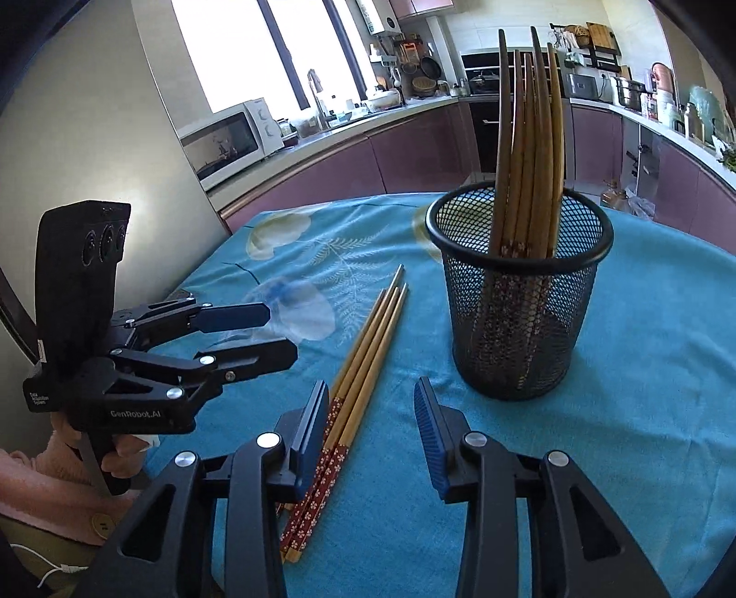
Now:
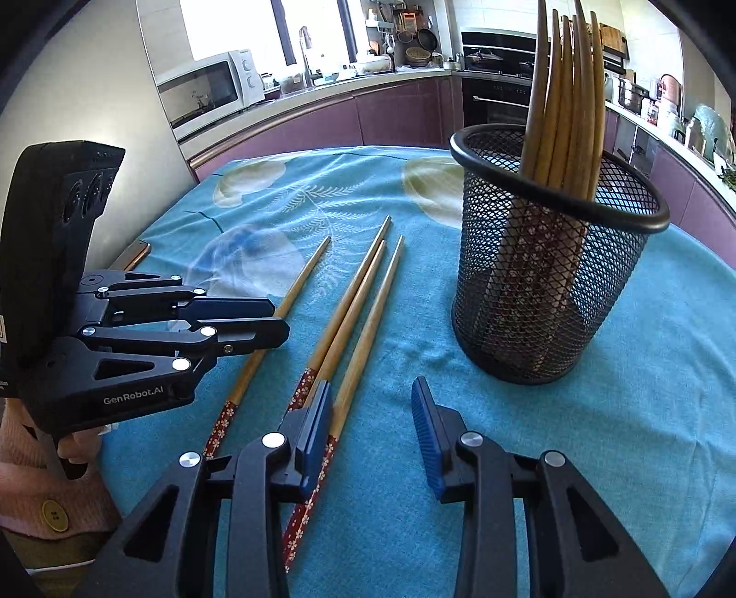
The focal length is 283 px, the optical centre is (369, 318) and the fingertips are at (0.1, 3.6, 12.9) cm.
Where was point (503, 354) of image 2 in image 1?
[490, 376]
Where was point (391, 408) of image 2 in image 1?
[401, 424]
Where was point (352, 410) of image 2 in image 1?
[363, 425]
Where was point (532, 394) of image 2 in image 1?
[519, 408]
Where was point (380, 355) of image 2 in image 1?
[393, 384]
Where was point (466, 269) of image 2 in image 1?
[457, 311]
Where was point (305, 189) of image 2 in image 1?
[329, 242]
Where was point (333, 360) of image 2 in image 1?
[347, 387]
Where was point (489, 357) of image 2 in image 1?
[480, 379]
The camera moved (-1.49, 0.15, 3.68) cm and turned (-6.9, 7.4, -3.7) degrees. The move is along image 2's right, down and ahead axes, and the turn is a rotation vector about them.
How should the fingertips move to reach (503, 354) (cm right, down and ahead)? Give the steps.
Same point in image 1: (490, 376)
Lens distortion: small
Corrected for the turn = (490, 376) rotated by (6.9, -7.4, 3.7) degrees = (444, 345)
Parallax in x = 444 - 503 = -59 px
Pixels from centre = 444 - 369 = 75 px
Depth = (focal length * move right - pixels from centre * move ahead) / parallax = (283 * (-1.49) - 75 * 3.68) / (-59) = (-421.67 - 276) / (-59) = -697.67 / (-59) = 11.8 cm
Right of the camera: about 6.1 cm
Down from the camera: about 1.7 cm
Offset = (right, down, depth) - fingertips = (6.1, 1.7, 11.8) - (0.1, 3.6, 12.9) = (6.0, -1.9, -1.1) cm
Between the fingers? no
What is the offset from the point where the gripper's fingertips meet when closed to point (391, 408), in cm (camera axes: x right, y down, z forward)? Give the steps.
Same point in image 1: (401, 424)
Lens distortion: small
Corrected for the turn = (401, 424) rotated by (6.9, -7.4, 3.7) degrees = (358, 387)
Parallax in x = 358 - 391 = -33 px
Pixels from centre = 358 - 369 = -11 px
Depth = (focal length * move right - pixels from centre * move ahead) / parallax = (283 * (-1.49) - (-11) * 3.68) / (-33) = (-421.67 - (-40.48)) / (-33) = -381.19 / (-33) = 11.6 cm
Right of the camera = (x - centre x) * depth / focal length = (391 - 369) * 11.6 / 283 = 0.9 cm
Down from the camera = (y - centre y) * depth / focal length = (408 - 318) * 11.6 / 283 = 3.7 cm
Offset = (right, down, depth) - fingertips = (0.9, 3.7, 11.6) - (0.1, 3.6, 12.9) = (0.8, 0.1, -1.3) cm
Between the fingers? yes
